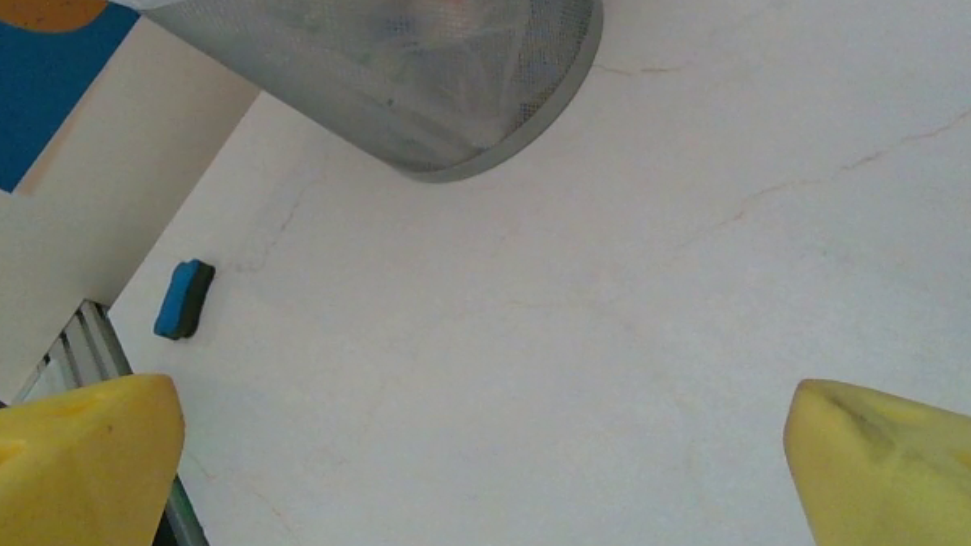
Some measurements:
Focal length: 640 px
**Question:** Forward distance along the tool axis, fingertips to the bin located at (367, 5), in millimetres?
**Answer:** about 266 mm

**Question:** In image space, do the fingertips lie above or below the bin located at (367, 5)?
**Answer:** below

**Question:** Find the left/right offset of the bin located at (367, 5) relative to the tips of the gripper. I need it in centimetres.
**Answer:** 6.0 cm to the left

